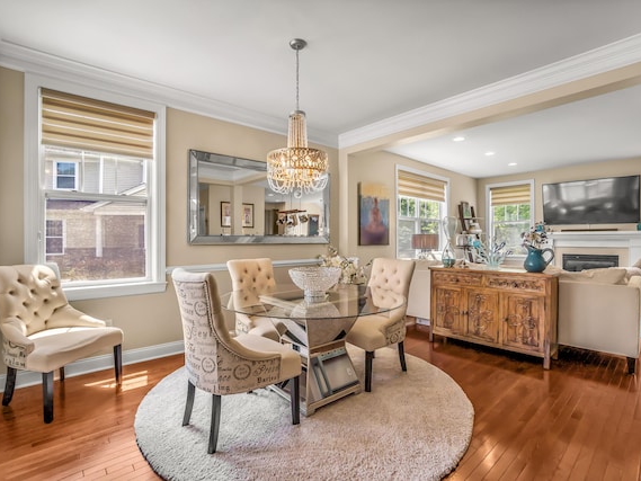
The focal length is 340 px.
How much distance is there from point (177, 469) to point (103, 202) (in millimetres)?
2451

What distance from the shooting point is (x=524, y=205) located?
7.70 metres

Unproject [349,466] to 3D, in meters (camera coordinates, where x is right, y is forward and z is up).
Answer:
(0.15, 1.76, -1.16)

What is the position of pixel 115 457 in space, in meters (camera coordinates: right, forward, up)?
(-1.11, 1.86, -1.18)

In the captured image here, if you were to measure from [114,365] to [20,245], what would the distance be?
1212mm

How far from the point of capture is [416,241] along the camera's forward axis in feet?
17.6

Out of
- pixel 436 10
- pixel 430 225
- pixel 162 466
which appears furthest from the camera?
pixel 430 225

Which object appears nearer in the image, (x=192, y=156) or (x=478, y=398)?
(x=478, y=398)

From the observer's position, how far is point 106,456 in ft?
6.14

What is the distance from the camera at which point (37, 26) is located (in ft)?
7.77

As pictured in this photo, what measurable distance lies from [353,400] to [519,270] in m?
2.20

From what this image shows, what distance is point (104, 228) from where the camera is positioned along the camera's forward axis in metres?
3.19

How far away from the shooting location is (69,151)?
3014 millimetres

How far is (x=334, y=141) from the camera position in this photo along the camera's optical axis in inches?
193

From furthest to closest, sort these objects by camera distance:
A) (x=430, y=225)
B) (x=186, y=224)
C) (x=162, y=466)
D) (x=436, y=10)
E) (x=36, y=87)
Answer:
(x=430, y=225) > (x=186, y=224) > (x=36, y=87) > (x=436, y=10) > (x=162, y=466)

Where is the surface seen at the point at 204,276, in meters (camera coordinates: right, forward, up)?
(-0.60, 1.79, -0.19)

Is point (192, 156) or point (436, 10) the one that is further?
point (192, 156)

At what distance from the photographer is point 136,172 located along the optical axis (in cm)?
338

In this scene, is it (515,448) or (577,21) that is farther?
(577,21)

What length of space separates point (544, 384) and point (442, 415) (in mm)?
1131

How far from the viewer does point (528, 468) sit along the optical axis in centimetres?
179

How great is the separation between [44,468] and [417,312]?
380 cm

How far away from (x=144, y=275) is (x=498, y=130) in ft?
15.4
